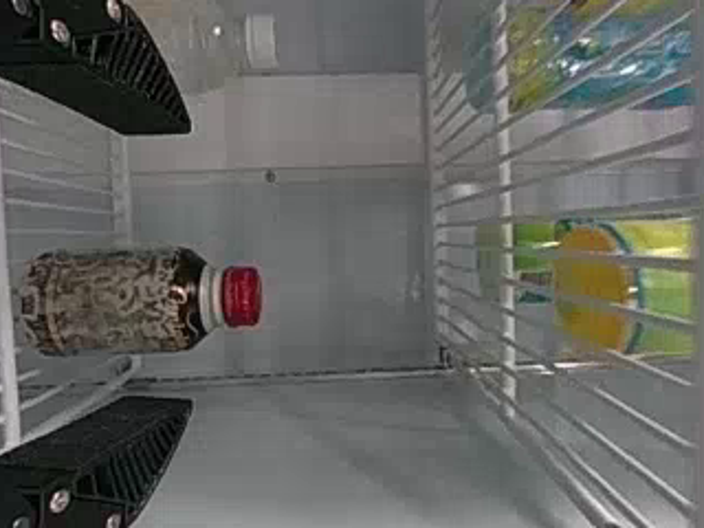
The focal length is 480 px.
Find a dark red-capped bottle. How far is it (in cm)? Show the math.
Location: (111, 302)
Edges: (21, 303), (260, 298)
Apparent span = √((260 − 21)² + (303 − 298)²) = 239 px
Physical span ≈ 13.2 cm
Distance from the camera = focal length × physical span / apparent span = 480 × 13.2 / 239 = 26.5 cm
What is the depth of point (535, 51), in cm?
26.3
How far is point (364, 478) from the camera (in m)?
0.24
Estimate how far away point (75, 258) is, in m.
0.28
